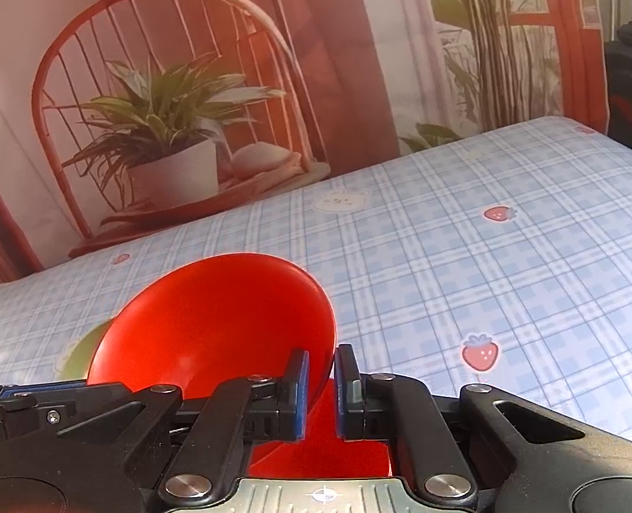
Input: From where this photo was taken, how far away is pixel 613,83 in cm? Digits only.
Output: 67.7
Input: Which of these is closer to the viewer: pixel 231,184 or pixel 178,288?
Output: pixel 178,288
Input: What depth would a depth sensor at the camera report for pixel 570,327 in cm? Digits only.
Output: 27.0
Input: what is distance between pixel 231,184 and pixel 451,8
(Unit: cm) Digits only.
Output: 42.6
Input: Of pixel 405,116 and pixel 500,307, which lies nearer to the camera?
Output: pixel 500,307
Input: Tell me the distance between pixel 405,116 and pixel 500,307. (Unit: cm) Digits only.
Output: 41.8
